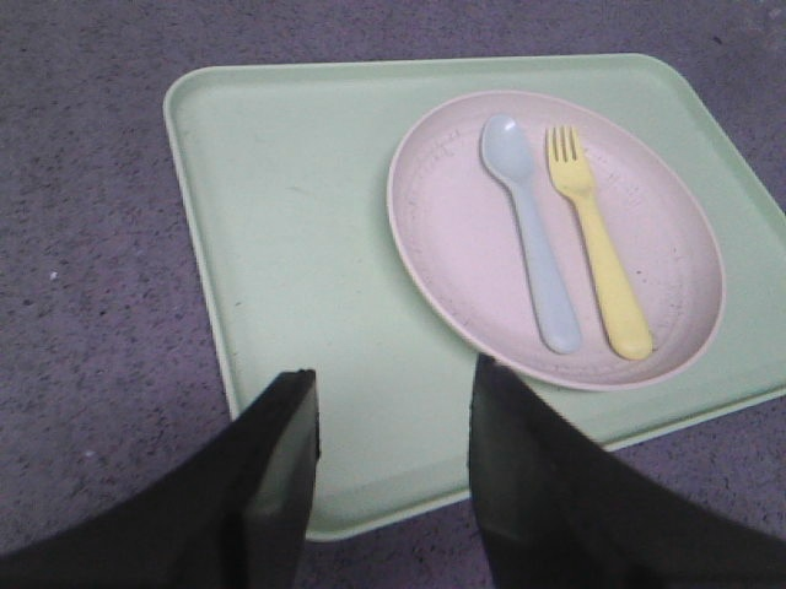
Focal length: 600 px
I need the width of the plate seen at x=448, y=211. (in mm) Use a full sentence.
For the plate seen at x=448, y=211, the width is 195 millimetres.
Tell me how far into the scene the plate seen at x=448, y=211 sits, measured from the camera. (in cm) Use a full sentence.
The distance between the lens and the plate seen at x=448, y=211 is 34.8 centimetres.
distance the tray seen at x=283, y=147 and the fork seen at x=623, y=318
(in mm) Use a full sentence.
The actual distance between the tray seen at x=283, y=147 and the fork seen at x=623, y=318 is close to 212 millimetres.
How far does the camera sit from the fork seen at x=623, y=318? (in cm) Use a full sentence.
From the lens, the fork seen at x=623, y=318 is about 32.8 centimetres away.
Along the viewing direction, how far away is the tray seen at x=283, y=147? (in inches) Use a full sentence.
The tray seen at x=283, y=147 appears at a camera distance of 13.6 inches.
